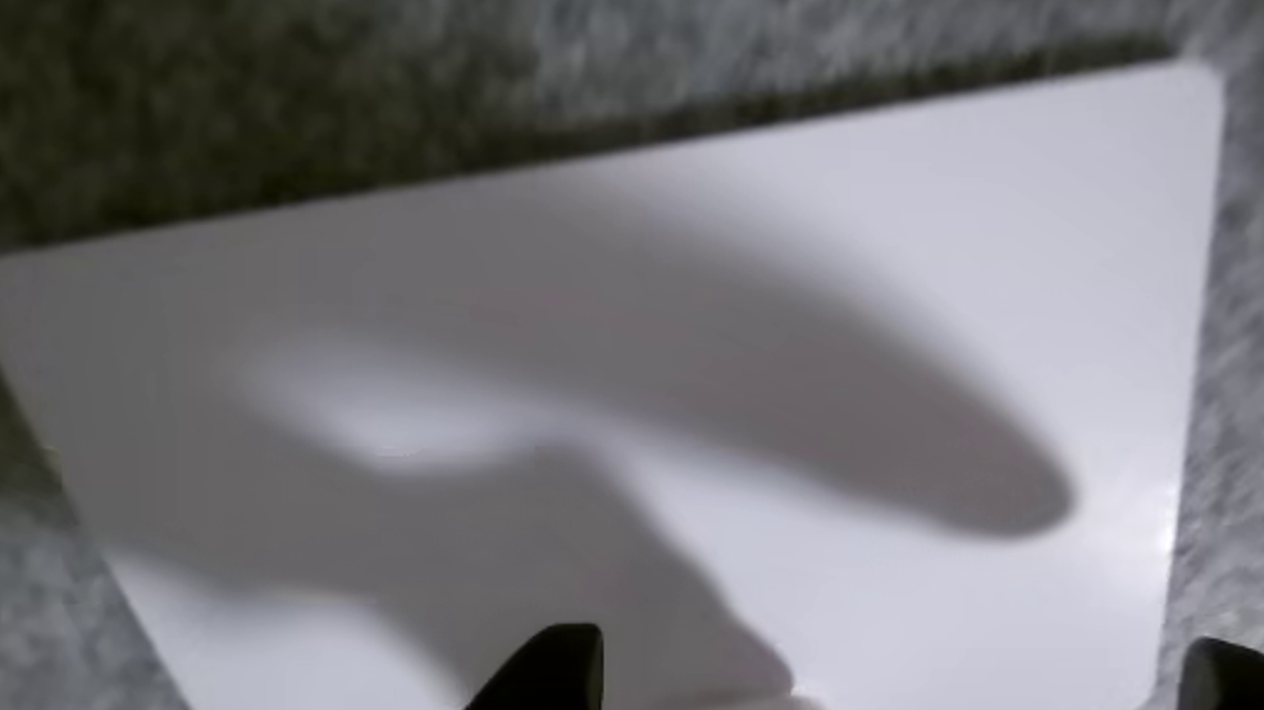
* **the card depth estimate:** 0.096 meters.
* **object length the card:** 0.185 meters.
